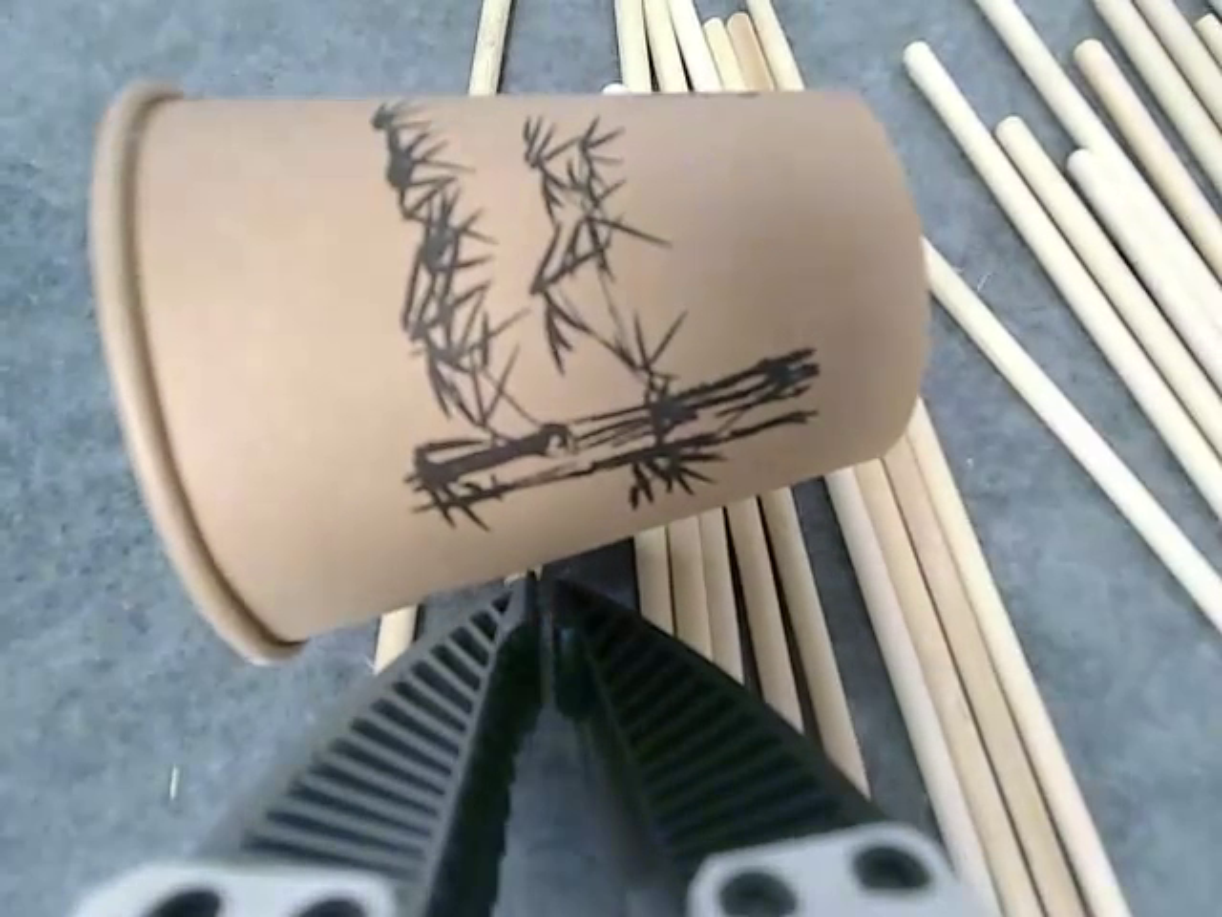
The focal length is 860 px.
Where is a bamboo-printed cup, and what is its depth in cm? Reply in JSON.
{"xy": [516, 344], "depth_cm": 7.6}
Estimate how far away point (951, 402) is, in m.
0.166
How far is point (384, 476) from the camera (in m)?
0.081
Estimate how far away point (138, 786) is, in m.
0.140
